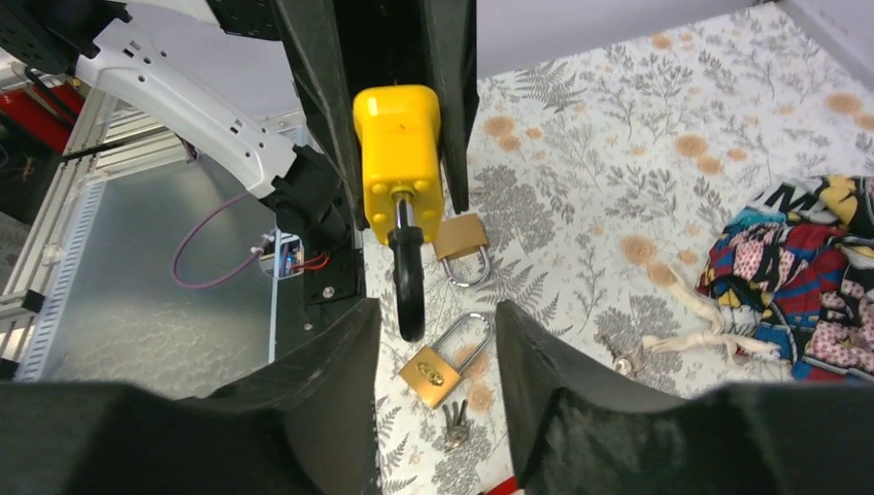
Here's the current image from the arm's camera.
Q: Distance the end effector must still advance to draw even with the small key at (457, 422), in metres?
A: 0.080 metres
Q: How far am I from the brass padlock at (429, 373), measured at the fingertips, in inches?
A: 13.9 inches
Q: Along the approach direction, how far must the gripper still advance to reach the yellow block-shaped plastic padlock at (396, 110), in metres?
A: 0.040 metres
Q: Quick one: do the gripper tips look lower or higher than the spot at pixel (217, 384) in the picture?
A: higher
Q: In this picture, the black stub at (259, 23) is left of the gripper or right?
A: left
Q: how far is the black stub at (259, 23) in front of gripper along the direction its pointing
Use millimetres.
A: 204 millimetres
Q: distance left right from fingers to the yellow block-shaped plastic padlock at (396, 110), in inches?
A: left 0.5 inches
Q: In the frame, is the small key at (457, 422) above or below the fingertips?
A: below
